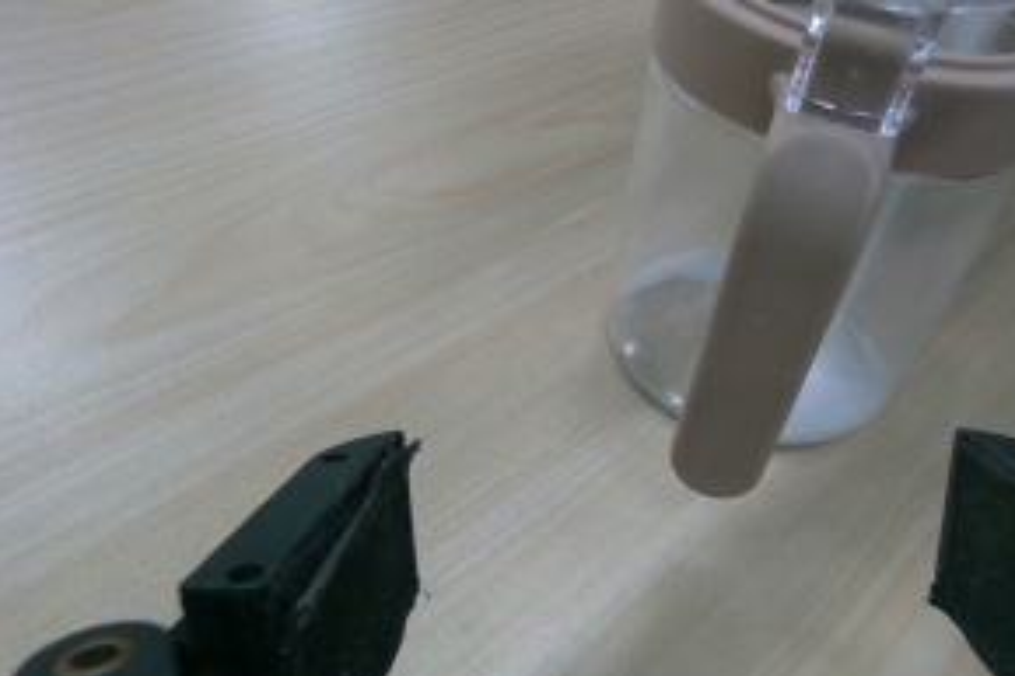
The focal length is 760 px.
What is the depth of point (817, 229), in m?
0.107
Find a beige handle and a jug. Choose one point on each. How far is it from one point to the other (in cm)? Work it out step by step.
Beige handle: pixel (824, 169), depth ≈ 10.5 cm
Jug: pixel (845, 117), depth ≈ 10.6 cm
Gap in the image plane ≈ 0.9 cm
Depth gap = 10.6 - 10.5 = 0.1 cm
Total distance = √(gap in the image plane² + depth gap²) = √(0.9² + 0.1²) = 0.9 cm
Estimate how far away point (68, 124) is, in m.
0.234
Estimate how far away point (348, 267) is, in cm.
20.8
